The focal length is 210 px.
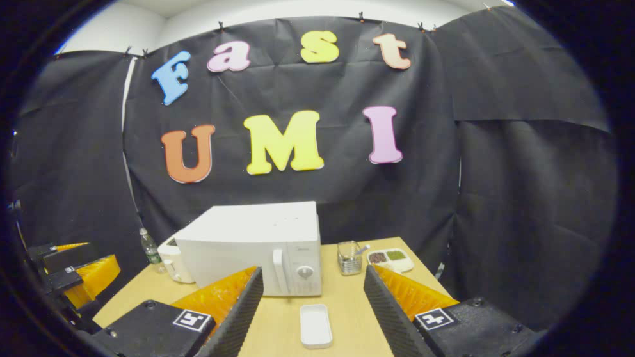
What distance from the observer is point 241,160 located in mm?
937

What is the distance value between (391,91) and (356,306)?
1.031 m

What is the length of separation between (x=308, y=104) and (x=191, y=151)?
0.627 m

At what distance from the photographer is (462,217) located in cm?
92.4

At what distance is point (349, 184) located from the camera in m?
0.945

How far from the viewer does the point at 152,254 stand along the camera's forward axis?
52.6cm

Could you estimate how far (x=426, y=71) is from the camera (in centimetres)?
85.6

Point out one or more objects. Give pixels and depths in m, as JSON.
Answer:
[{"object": "microwave", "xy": [252, 245], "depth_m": 0.452}, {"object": "metal basket", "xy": [349, 257], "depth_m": 0.643}, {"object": "white rectangular tray", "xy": [316, 325], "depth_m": 0.384}]

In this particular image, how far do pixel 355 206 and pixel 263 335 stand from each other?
754mm

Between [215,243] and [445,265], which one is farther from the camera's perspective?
[445,265]

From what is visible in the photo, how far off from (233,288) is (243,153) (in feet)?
3.005

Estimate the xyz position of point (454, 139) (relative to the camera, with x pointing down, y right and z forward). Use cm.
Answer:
(-24.8, 73.9, 90.2)

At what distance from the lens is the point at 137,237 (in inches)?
25.84

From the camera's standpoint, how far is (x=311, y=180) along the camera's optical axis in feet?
3.152

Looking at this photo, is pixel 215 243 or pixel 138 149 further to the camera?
pixel 138 149

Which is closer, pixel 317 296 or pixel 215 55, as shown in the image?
pixel 317 296

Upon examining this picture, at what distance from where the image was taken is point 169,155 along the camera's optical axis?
83.4 cm

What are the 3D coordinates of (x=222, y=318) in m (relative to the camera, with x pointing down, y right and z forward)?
(0.073, -0.043, 0.065)
